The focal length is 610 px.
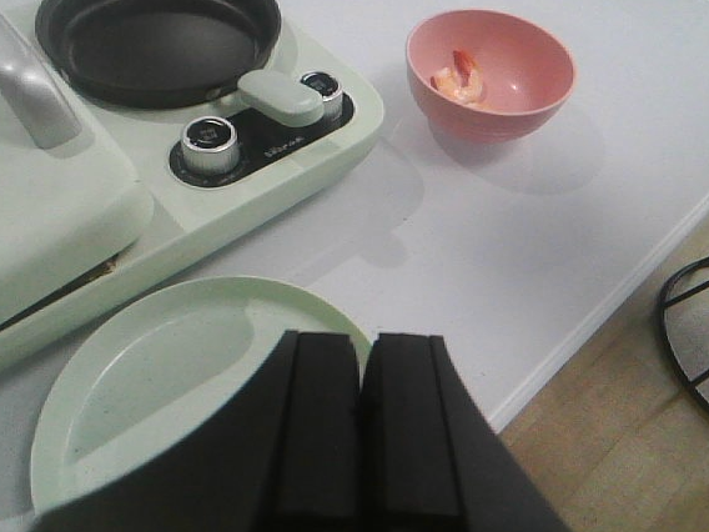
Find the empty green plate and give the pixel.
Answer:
(177, 366)

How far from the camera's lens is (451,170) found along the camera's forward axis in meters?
0.48

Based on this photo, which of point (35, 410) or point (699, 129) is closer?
point (35, 410)

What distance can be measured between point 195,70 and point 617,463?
111.4cm

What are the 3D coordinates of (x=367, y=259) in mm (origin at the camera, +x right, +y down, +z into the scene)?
(9, -5, 424)

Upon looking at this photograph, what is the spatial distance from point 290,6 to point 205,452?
583 millimetres

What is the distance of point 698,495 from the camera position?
118.0cm

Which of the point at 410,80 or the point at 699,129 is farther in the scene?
the point at 699,129

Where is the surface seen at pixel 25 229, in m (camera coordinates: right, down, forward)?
(-0.153, -0.017, 0.290)

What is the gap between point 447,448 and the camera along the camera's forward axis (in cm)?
8.2

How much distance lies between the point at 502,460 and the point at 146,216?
281 mm

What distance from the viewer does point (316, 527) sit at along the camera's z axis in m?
0.07

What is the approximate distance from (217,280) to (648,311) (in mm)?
1291

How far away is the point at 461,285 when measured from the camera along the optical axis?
418 mm

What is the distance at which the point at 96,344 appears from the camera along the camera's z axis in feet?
1.14

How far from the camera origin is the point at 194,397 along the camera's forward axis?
1.147 ft

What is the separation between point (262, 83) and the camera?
37.3 cm

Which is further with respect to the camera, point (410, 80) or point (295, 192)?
point (410, 80)
